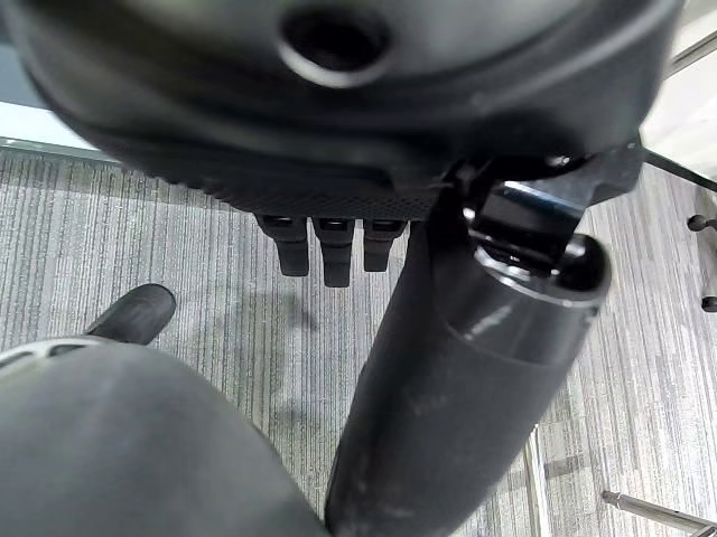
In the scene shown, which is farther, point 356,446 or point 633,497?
point 633,497

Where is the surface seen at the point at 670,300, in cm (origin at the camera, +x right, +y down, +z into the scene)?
(94.7, 5.6, 107.8)

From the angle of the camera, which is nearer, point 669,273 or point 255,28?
point 255,28

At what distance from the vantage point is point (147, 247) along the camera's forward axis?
1.624 ft

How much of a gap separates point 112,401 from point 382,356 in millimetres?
96

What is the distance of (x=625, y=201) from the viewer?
3.542 feet

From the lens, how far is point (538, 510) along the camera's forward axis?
0.53m

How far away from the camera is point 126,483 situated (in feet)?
0.29

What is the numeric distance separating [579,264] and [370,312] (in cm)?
58.0

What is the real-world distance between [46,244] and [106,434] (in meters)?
0.51

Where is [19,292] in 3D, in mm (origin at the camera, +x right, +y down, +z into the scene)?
(-452, 12, 427)

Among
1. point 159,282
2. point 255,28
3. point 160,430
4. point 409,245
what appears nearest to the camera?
point 255,28

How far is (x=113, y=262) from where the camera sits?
1.558 feet

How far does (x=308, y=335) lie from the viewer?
0.58 m

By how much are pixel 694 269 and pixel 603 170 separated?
5.082 ft

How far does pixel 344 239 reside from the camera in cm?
13.3

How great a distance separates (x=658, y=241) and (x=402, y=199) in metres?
1.40

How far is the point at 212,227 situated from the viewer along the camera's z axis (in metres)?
0.54

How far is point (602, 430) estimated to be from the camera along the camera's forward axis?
0.84 meters

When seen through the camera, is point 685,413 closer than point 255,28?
No

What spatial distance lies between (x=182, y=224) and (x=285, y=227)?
1.626 ft

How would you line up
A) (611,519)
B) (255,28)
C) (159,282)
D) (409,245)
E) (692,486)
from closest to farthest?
(255,28)
(409,245)
(159,282)
(611,519)
(692,486)

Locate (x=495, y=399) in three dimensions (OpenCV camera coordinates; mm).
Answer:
(23, 22, 64)
